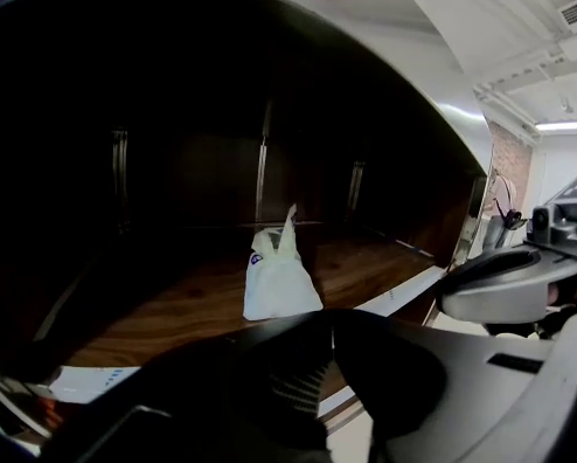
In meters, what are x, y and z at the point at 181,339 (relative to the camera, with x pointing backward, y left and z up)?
(-0.150, 0.107, -0.104)

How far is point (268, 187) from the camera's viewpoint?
1.552ft

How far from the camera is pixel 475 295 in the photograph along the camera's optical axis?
0.064 m

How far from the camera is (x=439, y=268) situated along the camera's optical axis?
0.308 metres

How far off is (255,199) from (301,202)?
143 millimetres

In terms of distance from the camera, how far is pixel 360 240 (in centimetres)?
44.7

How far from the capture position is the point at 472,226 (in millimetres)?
269

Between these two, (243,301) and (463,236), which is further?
(463,236)

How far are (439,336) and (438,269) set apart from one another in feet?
1.237

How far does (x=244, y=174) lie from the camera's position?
437 millimetres

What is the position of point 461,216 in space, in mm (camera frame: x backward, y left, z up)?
(-290, -401, 31)

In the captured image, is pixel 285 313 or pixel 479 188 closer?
pixel 285 313

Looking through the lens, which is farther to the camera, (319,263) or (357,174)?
(357,174)

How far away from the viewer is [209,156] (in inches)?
15.29

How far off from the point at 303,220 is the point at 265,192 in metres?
0.153

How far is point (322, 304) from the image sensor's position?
0.703 ft

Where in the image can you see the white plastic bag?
[280, 278]

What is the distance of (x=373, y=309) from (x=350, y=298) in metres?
0.033
